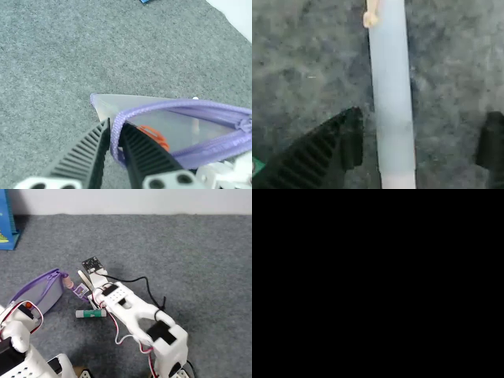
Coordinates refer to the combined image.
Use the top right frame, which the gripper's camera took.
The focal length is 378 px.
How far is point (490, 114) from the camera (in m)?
0.13
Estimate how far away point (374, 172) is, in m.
0.14
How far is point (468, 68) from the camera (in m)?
0.13
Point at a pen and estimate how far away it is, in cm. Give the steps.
Location: (391, 68)
Opposite edges: (369, 37), (406, 35)
Apparent size = sqrt((406 - 369)^2 + (37 - 35)^2) = 37 px
Physical size: about 1.3 cm
Distance = focal length * physical size / apparent size = 378 * 1.3 / 37 = 13.3 cm
